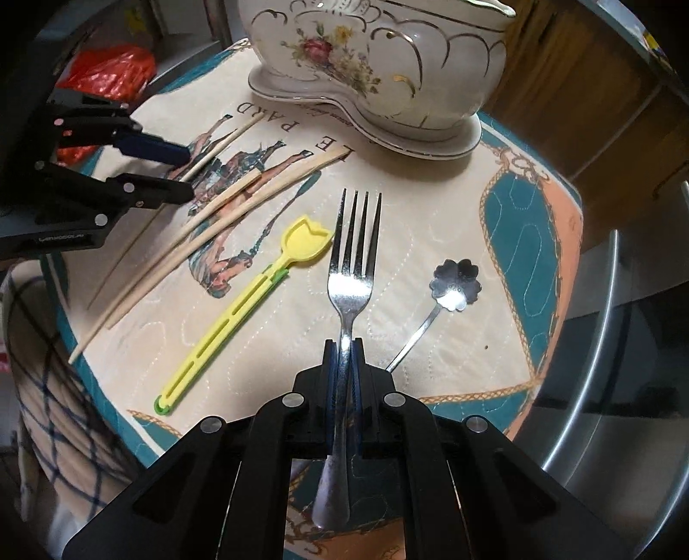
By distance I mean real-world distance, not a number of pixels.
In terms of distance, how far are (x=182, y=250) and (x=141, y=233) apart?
0.145 feet

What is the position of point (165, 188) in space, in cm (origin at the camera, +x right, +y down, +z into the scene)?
(-10.9, -5.8, 12.7)

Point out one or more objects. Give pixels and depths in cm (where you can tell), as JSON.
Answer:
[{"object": "mat", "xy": [431, 207], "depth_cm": 15.2}, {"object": "steel fork", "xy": [351, 276], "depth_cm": 13.7}, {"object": "white floral ceramic utensil holder", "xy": [388, 56]}, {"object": "yellow plastic spoon", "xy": [241, 315], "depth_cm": 12.4}, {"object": "flower-shaped steel spoon", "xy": [454, 284], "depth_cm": 13.8}, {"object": "metal rail", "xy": [603, 328]}]

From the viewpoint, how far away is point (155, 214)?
0.467 ft

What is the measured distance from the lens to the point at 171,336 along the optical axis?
4.86 inches

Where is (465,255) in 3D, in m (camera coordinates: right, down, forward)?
(0.070, -0.017, 0.144)

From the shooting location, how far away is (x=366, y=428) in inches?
2.80

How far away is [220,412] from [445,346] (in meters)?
0.122

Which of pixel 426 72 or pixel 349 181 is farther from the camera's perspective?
pixel 349 181

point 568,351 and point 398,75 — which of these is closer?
point 398,75

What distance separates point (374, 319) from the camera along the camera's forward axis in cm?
13.2

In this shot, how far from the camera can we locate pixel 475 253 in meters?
0.144

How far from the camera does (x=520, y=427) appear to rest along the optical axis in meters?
0.119

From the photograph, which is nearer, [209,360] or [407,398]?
[407,398]

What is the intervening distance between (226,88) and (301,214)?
0.547 ft

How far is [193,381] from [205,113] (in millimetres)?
208

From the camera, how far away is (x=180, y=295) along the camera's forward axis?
0.427ft

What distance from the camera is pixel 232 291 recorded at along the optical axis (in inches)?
5.23
